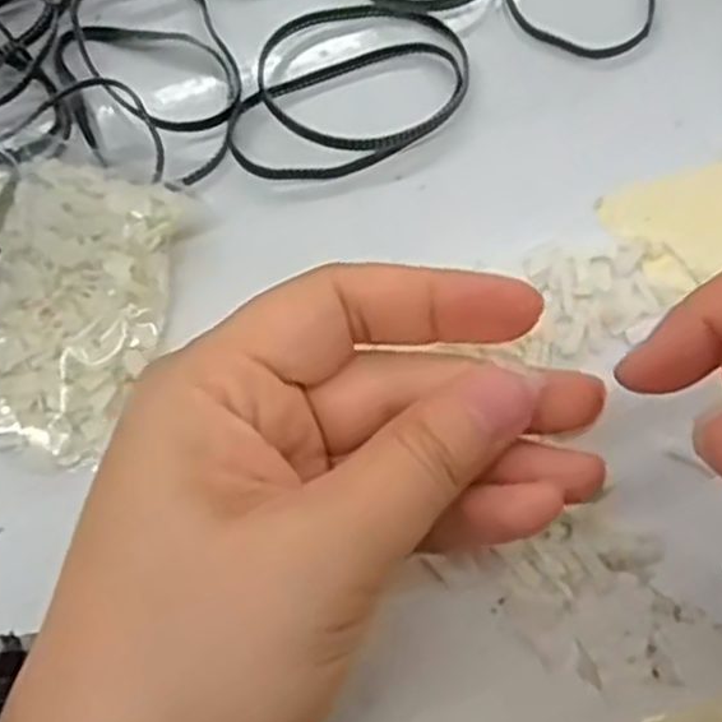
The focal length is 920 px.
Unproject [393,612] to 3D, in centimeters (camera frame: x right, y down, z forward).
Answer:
(0.9, 6.4, 23.5)

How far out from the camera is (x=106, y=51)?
0.295m

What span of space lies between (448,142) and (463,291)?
0.325 ft

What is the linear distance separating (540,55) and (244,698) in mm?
212

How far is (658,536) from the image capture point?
0.232 metres

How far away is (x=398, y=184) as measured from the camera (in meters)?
0.274

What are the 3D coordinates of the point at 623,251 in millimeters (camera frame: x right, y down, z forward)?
(75, -31, 256)

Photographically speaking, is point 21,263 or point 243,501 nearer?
point 243,501

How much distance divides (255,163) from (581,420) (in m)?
0.132

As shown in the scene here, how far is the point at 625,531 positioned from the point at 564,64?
144mm

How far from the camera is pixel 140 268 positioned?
0.258m

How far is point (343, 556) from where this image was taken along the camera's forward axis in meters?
0.165

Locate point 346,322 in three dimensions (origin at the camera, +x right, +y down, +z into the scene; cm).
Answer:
(-0.3, -0.8, 19.3)

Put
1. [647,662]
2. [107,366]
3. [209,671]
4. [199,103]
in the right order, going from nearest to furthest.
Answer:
[209,671] < [647,662] < [107,366] < [199,103]

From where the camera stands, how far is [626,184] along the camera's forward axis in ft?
0.875

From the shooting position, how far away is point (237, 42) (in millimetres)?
290

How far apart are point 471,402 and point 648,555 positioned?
81mm

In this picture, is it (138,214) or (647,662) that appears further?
(138,214)

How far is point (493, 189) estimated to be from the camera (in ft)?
0.890

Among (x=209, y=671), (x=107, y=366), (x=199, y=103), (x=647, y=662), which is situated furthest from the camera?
(x=199, y=103)

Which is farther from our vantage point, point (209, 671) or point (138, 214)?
point (138, 214)

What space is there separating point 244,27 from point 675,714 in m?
0.233

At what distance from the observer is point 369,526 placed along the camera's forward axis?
6.64 inches
